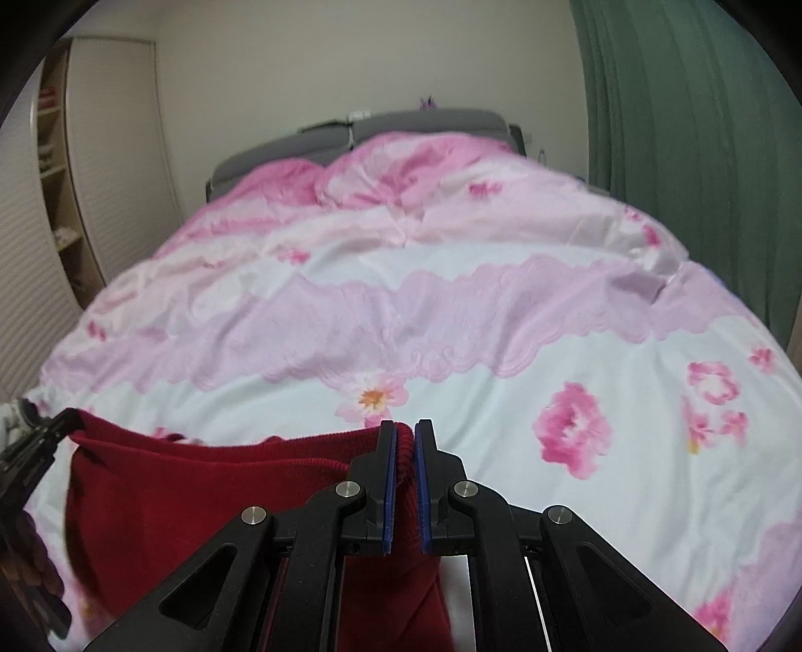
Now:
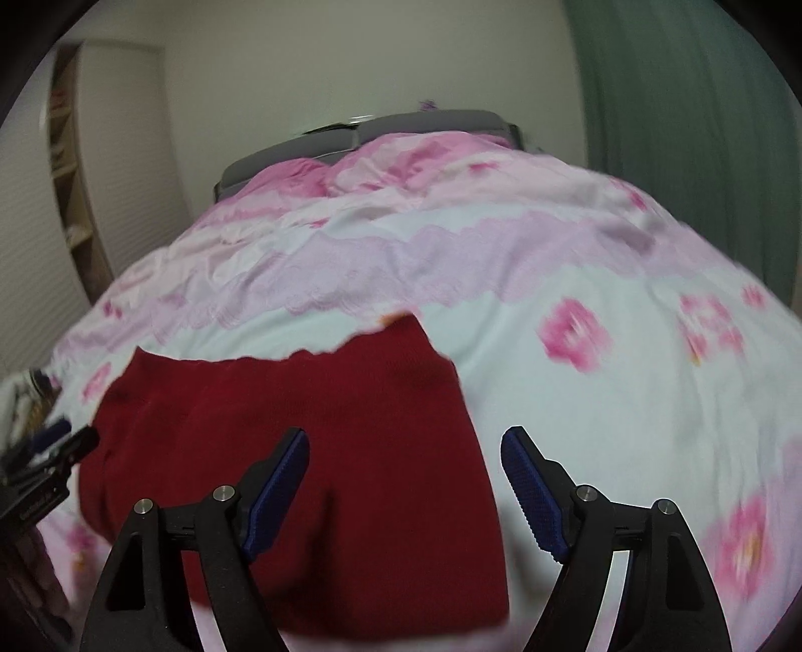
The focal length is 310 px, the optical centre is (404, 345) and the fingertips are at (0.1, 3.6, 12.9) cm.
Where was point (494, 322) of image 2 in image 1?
[487, 403]
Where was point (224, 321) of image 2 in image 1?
[198, 380]
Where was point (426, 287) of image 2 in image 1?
[414, 354]
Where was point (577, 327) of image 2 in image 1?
[577, 419]
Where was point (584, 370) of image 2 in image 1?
[579, 474]
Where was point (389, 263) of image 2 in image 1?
[374, 321]
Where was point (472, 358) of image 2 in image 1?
[459, 453]
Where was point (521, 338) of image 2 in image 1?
[514, 426]
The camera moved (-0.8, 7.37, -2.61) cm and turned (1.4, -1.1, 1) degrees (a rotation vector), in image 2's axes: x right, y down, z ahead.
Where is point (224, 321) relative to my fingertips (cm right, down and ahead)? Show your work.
In image 1: (198, 380)
Lens distortion: too large to triangulate
Estimated depth ≈ 29.9 cm
Right of the camera ≈ -19.9 cm
Down from the camera ≈ -2.7 cm
From the fingertips = (right, down, depth) - fingertips = (-19.9, -2.7, 29.9) - (0.1, 3.6, 12.9) = (-20.0, -6.3, 17.0) cm
Would the fingertips close on that exact spot? no
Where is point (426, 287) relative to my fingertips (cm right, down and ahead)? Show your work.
In image 1: (414, 354)
Lens distortion: small
Corrected for the turn = (414, 354) rotated by (-1.4, 1.1, -1) degrees = (420, 361)
Disparity in y = 361 - 287 = 74 px
Pixels from centre = 361 - 345 = 16 px
Depth = (focal length × move down - pixels from centre × move ahead) / disparity = (310 × 7.37 - 16 × (-2.61)) / 74 = (2284.7 - (-41.76)) / 74 = 2326.46 / 74 = 31.4 cm
Right of the camera = (x - centre x) × depth / focal length = (426 - 404) × 31.4 / 310 = 2.2 cm
Down from the camera = (y - centre y) × depth / focal length = (287 - 345) × 31.4 / 310 = -5.9 cm
From the fingertips = (right, down, depth) - fingertips = (2.2, -5.9, 31.4) - (0.1, 3.6, 12.9) = (2.1, -9.5, 18.5) cm
Would the fingertips close on that exact spot? no
